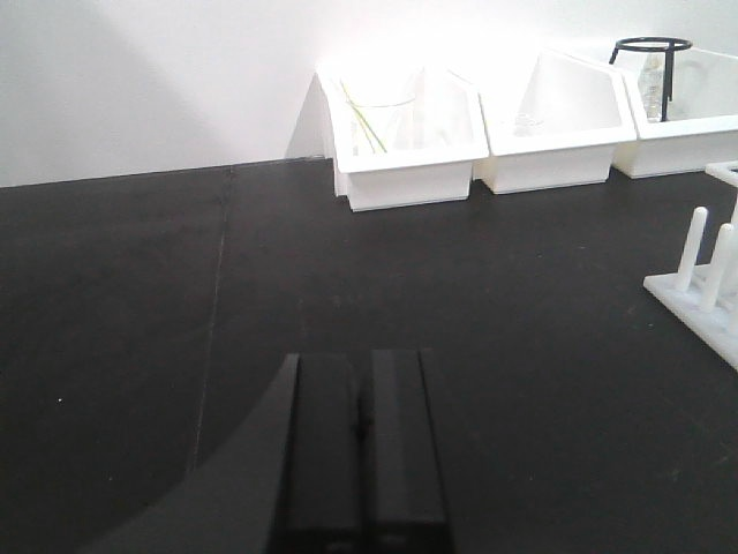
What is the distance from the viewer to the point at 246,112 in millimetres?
742

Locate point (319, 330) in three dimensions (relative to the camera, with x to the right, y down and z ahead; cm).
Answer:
(-2.5, 6.0, 42.4)

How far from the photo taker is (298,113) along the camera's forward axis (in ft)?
2.47

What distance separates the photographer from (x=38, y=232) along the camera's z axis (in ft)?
2.00

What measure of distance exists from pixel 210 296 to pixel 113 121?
368mm

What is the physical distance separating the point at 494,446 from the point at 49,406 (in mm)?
279

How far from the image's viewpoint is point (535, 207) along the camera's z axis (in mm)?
583

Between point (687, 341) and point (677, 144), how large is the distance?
11.64 inches

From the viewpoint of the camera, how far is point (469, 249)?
0.52 meters

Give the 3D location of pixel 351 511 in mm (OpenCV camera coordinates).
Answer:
(0, 35, 76)

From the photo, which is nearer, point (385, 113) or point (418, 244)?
point (418, 244)

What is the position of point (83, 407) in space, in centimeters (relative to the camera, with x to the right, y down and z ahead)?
(-17.2, 10.1, 36.6)

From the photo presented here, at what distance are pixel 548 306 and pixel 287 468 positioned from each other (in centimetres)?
38.4

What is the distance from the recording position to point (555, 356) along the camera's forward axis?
1.251ft

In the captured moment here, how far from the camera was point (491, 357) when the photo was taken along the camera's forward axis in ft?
1.26

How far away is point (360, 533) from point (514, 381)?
309 millimetres

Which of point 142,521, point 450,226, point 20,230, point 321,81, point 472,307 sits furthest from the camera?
point 321,81

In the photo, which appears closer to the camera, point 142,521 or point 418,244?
point 142,521

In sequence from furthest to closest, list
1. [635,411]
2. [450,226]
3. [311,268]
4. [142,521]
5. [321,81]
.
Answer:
[321,81], [450,226], [311,268], [635,411], [142,521]

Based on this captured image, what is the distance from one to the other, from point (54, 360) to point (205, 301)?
11.5 cm

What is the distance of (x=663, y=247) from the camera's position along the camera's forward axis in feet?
1.64

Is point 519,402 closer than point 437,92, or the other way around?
point 519,402

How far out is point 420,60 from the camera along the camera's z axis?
2.436 feet
